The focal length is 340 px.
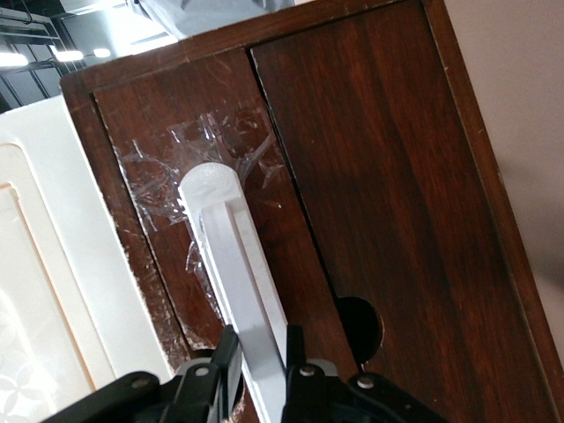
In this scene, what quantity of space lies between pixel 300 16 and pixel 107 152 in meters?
0.123

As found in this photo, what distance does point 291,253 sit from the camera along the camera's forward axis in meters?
0.185

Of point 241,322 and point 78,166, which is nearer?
point 241,322

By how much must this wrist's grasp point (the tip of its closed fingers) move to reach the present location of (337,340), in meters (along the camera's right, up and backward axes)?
(0.042, -0.017, -0.026)

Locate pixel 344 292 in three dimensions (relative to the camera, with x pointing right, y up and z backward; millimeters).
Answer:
(34, -43, -193)

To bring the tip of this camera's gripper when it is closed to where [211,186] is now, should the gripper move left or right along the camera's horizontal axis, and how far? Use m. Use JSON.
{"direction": "left", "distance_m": 0.023}

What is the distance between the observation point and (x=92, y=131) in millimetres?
169

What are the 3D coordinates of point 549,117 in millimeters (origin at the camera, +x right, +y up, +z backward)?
(124, 46, -159)

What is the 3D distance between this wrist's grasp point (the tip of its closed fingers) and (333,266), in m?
0.054

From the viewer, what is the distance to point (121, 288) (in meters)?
0.177

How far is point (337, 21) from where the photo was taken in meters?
0.184

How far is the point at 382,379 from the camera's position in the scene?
10.8 cm

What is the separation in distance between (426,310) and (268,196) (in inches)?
4.50

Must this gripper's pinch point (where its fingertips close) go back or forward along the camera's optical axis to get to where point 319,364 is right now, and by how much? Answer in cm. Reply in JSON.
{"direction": "back", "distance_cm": 1.9}

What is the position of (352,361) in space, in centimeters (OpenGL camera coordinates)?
(3.8, -8.2, -19.1)

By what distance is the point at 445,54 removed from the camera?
7.58 inches

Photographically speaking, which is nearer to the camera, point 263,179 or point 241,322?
point 241,322

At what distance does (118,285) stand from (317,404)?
0.422 ft

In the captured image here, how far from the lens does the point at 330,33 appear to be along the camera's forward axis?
183 mm

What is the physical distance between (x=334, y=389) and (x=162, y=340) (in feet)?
0.346

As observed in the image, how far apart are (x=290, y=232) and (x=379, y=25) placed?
124 mm

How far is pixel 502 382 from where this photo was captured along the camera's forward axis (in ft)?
0.677

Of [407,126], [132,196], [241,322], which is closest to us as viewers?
[241,322]

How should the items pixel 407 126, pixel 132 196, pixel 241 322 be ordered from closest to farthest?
pixel 241 322 → pixel 132 196 → pixel 407 126

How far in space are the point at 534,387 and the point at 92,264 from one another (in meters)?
0.267

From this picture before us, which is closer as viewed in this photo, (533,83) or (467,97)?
(533,83)

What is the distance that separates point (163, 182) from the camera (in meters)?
0.173
